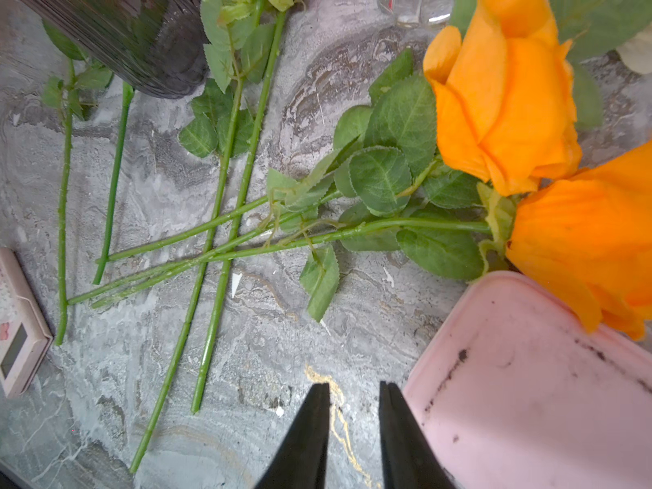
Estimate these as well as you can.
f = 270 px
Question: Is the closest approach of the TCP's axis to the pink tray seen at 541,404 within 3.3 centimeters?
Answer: No

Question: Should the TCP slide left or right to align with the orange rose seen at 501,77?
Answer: Right

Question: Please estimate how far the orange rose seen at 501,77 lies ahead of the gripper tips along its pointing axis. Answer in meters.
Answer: Approx. 0.046 meters

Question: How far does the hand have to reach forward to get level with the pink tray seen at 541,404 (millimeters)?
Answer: Approx. 12 millimeters

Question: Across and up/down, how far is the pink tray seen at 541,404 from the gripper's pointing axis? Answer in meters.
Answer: Right: 0.077 meters; down: 0.021 meters

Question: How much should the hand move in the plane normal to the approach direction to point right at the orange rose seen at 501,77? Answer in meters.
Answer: Right: 0.049 meters; up: 0.093 meters

